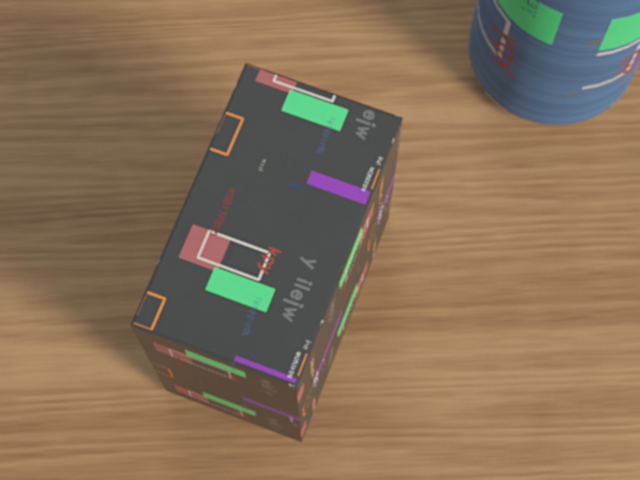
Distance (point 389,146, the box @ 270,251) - 4.0 centimeters
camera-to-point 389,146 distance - 33.5 centimeters
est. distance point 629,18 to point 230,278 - 12.6 centimeters
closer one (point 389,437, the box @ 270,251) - the box @ 270,251
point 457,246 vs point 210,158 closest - point 210,158
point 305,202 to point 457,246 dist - 9.1 centimeters
